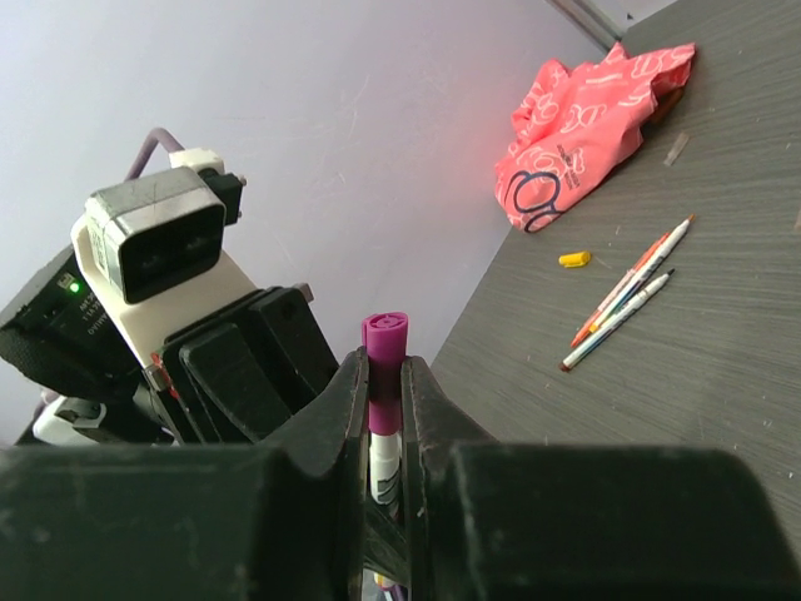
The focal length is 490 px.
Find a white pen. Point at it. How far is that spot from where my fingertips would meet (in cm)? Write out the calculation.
Where the fingertips would meet: pixel (386, 365), depth ≈ 14.9 cm
White pen: pixel (655, 287), depth ≈ 42.7 cm
Forward = object depth - fingertip depth = 42.7 - 14.9 = 27.8 cm
Right of the fingertips ≈ 23.1 cm
Down from the fingertips ≈ -3.4 cm
Distance = √(forward² + right² + down²) = √(27.8² + 23.1² + (-3.4)²) = 36.3 cm
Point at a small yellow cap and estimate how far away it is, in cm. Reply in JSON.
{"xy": [577, 259], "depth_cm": 54.4}
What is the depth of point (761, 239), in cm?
36.4
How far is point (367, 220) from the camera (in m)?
0.76
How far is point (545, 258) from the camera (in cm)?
62.4
